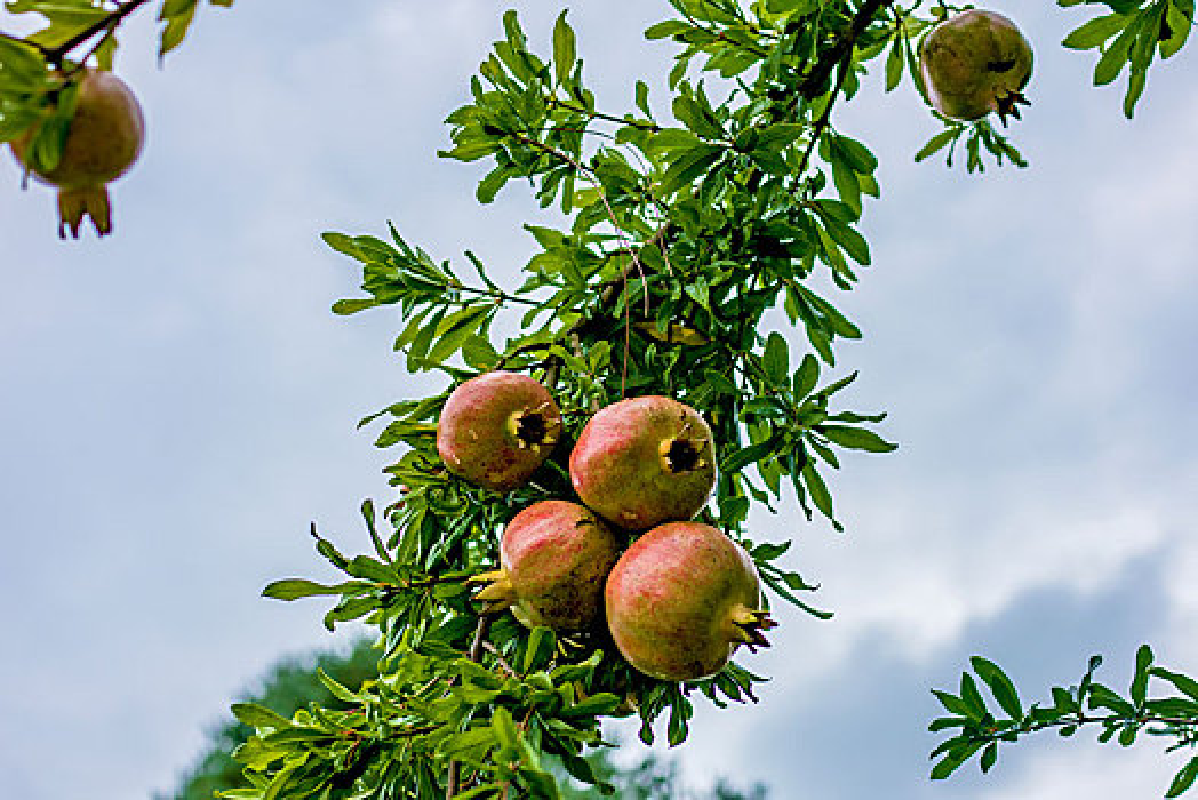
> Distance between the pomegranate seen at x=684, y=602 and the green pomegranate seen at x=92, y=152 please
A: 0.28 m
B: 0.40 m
B
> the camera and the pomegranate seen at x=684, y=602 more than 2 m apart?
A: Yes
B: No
B
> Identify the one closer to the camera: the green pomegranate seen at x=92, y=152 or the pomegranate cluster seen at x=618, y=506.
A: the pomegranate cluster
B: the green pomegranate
B
